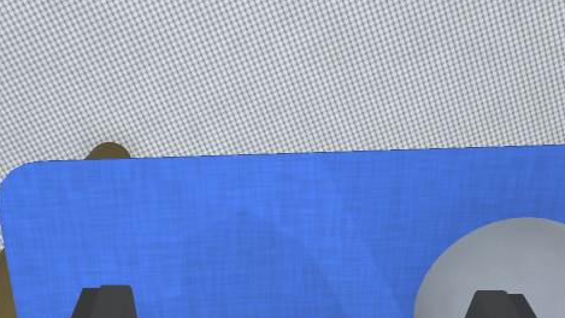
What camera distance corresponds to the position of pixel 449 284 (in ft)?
0.542

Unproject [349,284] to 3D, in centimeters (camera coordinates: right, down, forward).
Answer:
(2.3, 4.4, 17.7)

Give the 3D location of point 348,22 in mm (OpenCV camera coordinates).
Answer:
(130, -270, 1012)

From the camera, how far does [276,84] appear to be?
3.384 feet

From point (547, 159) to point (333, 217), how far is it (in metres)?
0.072

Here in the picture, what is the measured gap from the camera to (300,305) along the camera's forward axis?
17.7 cm

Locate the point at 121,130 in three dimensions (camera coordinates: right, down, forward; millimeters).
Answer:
(-335, -59, 1022)

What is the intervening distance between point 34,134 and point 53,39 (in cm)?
20.0

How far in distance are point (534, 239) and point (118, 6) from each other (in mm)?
939

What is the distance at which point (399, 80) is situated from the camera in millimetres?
1058

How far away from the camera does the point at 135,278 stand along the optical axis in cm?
16.7

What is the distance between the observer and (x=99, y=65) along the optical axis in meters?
0.980

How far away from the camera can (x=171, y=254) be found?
0.166 metres

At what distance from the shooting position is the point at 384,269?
17.7cm

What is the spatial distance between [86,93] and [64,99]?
4.6 centimetres

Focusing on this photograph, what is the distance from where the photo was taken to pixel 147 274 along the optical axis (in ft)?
0.549
